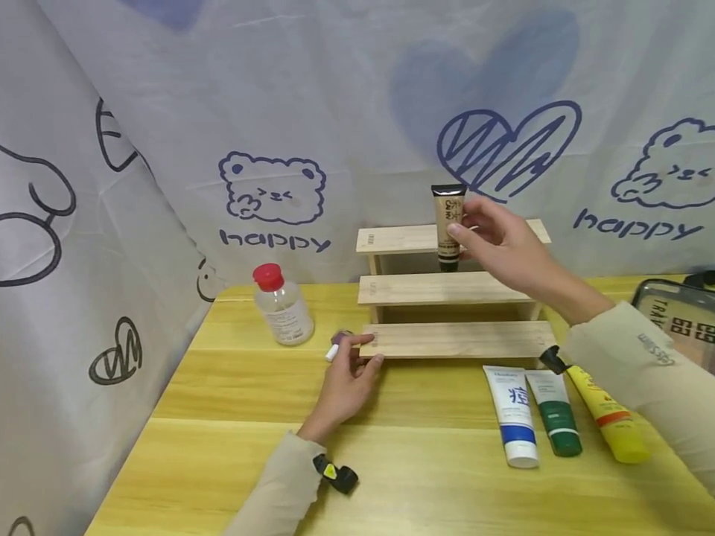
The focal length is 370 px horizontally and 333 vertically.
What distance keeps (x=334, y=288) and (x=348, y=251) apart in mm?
114

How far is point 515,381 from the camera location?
21.59 inches

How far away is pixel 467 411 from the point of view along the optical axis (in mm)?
538

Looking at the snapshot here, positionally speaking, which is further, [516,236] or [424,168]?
[424,168]

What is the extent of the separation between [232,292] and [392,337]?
40.8 centimetres

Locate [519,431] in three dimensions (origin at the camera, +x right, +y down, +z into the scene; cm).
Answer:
(21.3, 23.8, 48.7)

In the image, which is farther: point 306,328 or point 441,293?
point 306,328

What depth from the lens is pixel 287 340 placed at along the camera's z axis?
25.93 inches

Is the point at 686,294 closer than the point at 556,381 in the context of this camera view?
No

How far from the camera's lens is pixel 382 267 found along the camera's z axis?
0.706 metres

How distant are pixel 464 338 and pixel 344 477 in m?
0.274

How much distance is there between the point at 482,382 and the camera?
0.570 meters

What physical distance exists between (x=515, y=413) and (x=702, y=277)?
0.447 metres

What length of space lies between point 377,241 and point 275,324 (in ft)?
0.746

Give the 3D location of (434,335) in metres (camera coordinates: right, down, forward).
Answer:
(0.124, 0.120, 0.597)

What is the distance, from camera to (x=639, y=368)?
313mm

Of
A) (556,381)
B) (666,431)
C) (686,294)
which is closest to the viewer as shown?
(666,431)

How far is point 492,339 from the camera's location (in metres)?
0.570

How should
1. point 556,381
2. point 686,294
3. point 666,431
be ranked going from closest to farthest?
point 666,431, point 556,381, point 686,294

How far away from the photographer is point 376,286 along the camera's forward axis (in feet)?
2.014

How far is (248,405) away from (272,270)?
0.776 ft

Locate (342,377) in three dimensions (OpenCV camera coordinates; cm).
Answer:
(-2.1, 17.1, 52.9)

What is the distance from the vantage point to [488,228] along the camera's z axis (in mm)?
435
